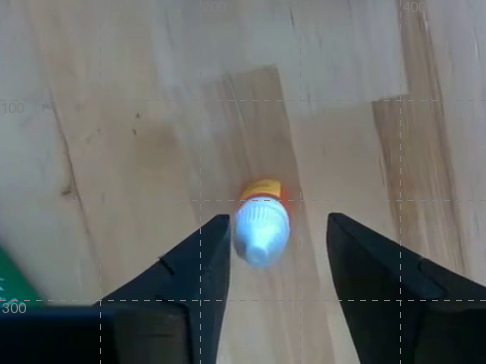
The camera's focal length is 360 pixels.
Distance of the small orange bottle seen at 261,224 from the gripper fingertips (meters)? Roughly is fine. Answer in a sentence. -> Distance from the claw tips to the small orange bottle seen at 261,224 is estimated at 0.01 m.
